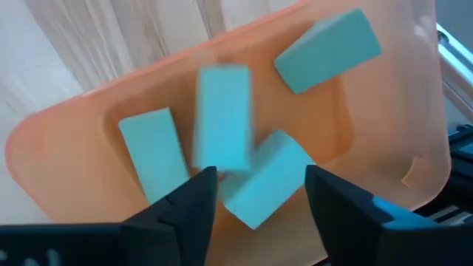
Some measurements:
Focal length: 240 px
fingertips to the orange tray near (66,148) under 20cm? True or false?
True
